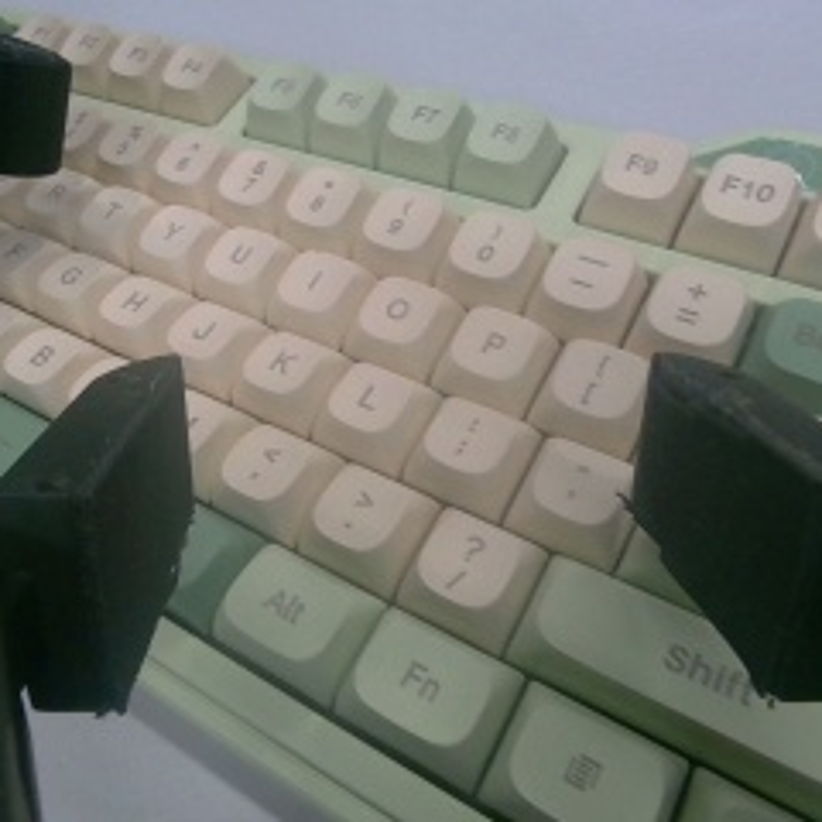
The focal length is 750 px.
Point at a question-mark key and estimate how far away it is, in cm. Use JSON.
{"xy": [470, 573], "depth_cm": 10.8}
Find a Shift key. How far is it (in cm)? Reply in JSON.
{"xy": [666, 645], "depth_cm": 9.9}
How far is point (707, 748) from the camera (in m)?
0.093
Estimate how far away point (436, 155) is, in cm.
15.6
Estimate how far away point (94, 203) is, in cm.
17.0
